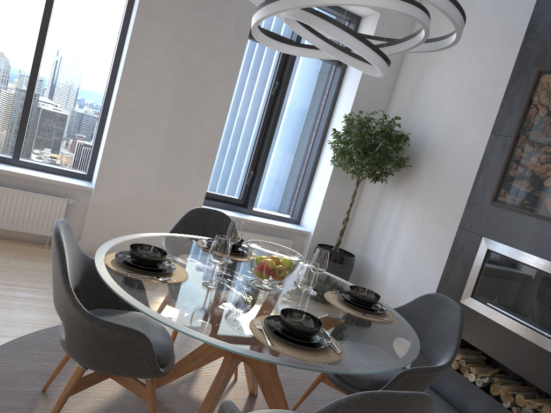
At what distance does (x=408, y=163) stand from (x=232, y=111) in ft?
6.16

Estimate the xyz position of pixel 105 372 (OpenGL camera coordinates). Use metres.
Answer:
(-0.67, -0.65, -1.87)

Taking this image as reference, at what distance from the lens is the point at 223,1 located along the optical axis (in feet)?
14.0

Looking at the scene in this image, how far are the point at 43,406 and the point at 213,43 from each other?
10.6 ft

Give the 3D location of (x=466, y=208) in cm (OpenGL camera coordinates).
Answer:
(145, -2, -362)

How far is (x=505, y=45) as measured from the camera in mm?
3993

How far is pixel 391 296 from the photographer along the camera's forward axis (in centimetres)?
460

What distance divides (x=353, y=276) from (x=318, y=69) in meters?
2.31

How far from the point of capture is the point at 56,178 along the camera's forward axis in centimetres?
416

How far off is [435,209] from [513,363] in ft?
5.27

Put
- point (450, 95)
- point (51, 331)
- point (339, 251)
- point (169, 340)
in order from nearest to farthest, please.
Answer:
1. point (169, 340)
2. point (51, 331)
3. point (450, 95)
4. point (339, 251)

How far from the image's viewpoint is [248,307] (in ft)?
6.26

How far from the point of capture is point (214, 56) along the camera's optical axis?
4.34 meters

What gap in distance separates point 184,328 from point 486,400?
2.50m

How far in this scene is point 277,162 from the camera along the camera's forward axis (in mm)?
5360

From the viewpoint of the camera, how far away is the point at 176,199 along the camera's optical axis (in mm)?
4508

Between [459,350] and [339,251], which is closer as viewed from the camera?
[459,350]

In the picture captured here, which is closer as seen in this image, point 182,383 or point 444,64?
point 182,383

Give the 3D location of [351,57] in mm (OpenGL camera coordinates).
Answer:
(367, 718, -2302)

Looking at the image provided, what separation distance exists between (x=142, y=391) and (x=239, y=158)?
11.2ft

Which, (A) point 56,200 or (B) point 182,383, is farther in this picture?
(A) point 56,200

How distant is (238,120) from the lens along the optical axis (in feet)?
16.6

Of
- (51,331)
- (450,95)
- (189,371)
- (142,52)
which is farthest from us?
(450,95)
